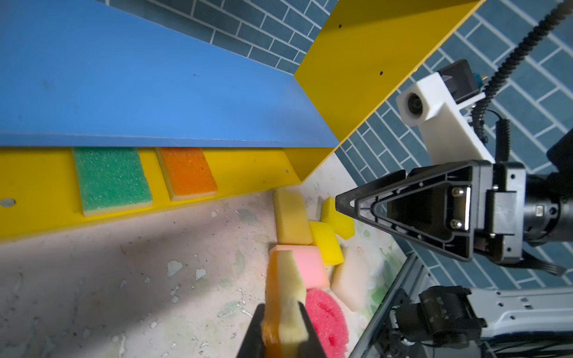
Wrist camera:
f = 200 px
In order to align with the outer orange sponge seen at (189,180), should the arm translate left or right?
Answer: left
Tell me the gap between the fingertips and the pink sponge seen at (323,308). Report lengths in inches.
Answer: 11.0 inches
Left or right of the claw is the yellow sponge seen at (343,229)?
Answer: right
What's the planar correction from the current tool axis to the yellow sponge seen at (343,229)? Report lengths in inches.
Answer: right by 6.4 inches, down by 8.0 inches
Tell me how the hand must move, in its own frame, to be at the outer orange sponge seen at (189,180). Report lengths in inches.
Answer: left by 5.3 inches, down by 1.3 inches, forward by 9.1 inches
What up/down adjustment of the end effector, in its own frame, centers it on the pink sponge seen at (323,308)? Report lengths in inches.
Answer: down by 8.5 inches
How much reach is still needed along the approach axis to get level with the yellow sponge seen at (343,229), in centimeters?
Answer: 34.2 centimeters
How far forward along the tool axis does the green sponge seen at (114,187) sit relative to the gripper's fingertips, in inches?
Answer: 6.7 inches
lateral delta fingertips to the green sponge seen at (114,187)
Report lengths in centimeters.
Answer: left by 20.3 centimeters
